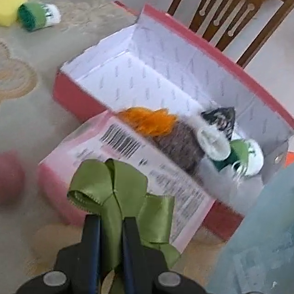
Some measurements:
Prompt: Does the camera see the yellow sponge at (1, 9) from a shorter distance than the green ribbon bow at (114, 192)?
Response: No.

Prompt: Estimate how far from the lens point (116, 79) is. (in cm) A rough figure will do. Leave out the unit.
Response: 38

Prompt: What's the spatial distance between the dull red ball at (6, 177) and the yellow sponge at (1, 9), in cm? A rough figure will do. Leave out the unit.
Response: 29

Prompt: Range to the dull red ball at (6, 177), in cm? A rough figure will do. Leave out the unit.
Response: 22

